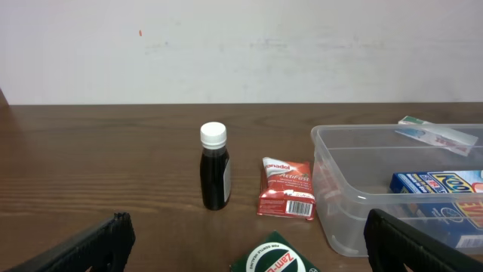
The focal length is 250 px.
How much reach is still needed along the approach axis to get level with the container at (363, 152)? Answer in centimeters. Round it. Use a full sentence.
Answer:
The container at (363, 152) lies ahead of the gripper tips, along the gripper axis, by 20 cm.
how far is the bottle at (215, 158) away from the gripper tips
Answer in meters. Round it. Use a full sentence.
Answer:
From the end effector fingertips to the bottle at (215, 158) it is 0.19 m.
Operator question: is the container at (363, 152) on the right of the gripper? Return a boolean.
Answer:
true
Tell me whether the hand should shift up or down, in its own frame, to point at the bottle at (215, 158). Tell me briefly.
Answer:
Shift down.
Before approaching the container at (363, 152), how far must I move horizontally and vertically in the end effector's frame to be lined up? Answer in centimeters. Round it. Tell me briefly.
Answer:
The gripper should go 15 cm right and 8 cm down.
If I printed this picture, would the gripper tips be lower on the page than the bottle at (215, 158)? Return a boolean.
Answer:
True.
